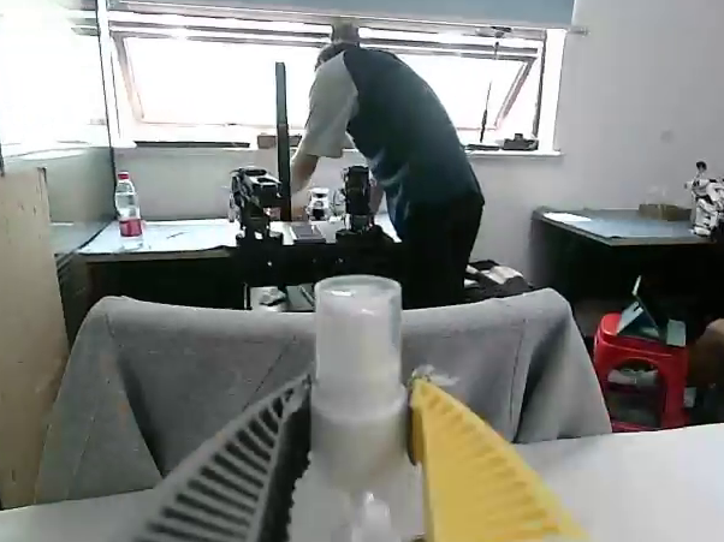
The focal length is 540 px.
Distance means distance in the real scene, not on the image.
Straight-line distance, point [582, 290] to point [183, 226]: 1.57 meters.
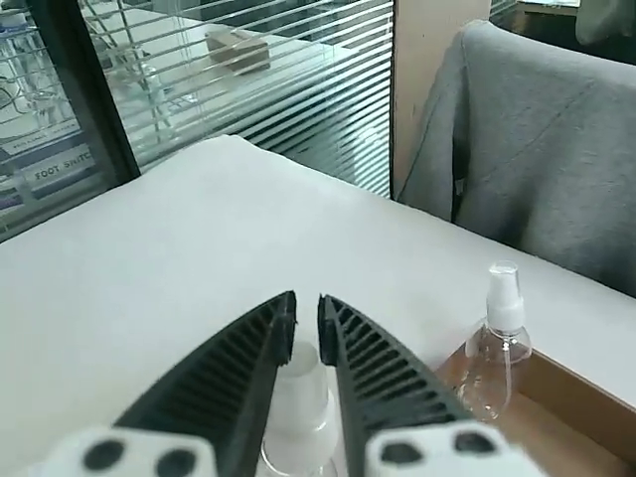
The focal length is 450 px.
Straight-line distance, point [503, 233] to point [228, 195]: 0.38 meters.
